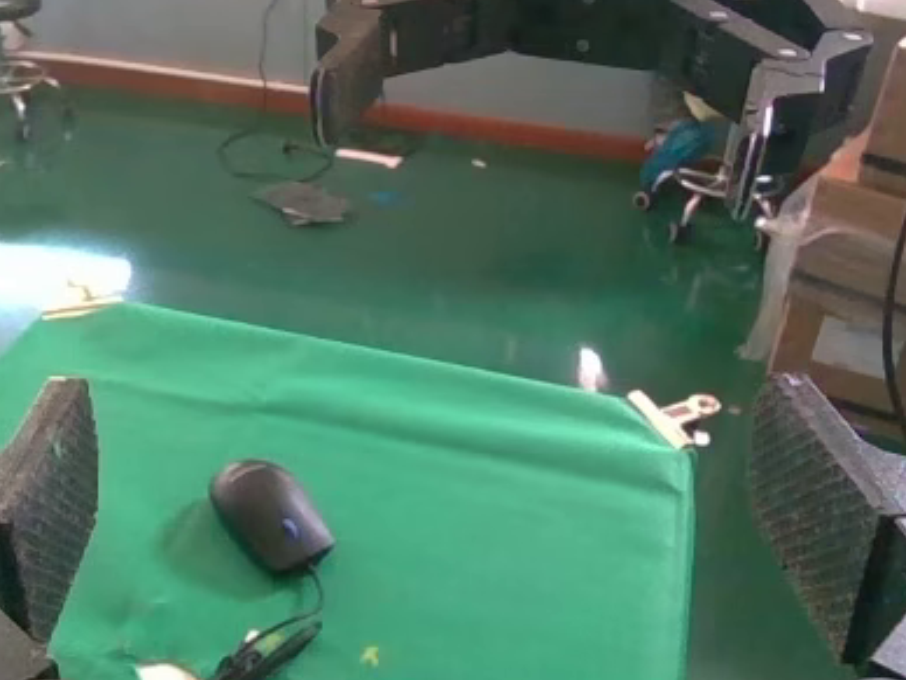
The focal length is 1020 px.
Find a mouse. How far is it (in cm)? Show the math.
Position in the image: (267, 515)
Endpoints: (233, 464), (309, 573)
Size in pixels = sqrt((309 - 233)^2 + (573 - 464)^2) = 133 px
True size: about 9.3 cm
Depth = focal length * true size / size in pixels = 1020 * 9.3 / 133 = 71.3 cm
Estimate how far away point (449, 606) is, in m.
0.652
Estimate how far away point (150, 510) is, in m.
0.712
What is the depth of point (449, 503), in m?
0.731
